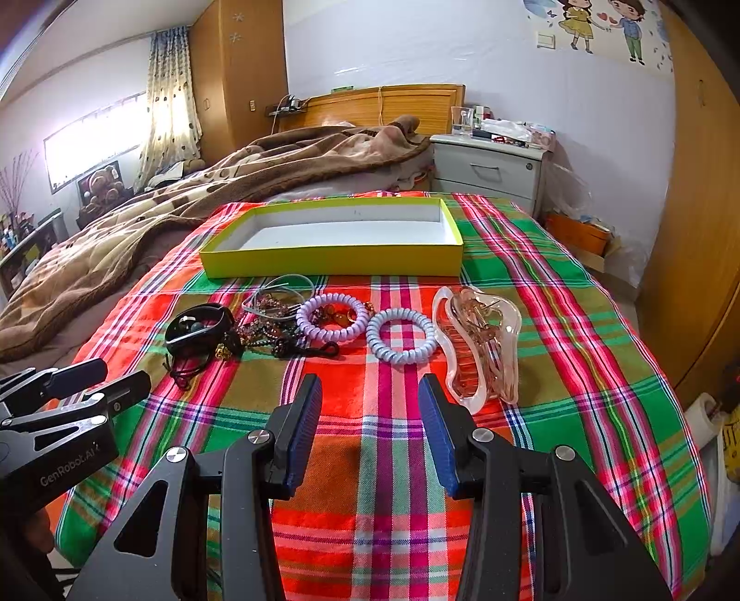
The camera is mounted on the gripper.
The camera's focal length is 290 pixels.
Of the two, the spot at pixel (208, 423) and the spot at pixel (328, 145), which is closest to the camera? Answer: That would be the spot at pixel (208, 423).
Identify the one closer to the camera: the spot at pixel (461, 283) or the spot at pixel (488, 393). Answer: I'd say the spot at pixel (488, 393).
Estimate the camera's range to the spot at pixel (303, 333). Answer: I'd estimate 201 mm.
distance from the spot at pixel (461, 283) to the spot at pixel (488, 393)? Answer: ~133 mm
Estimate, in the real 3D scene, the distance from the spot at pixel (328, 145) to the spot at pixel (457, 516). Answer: My estimate is 1326 mm.
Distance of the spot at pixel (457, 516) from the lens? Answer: Roughly 105 mm from the viewpoint.
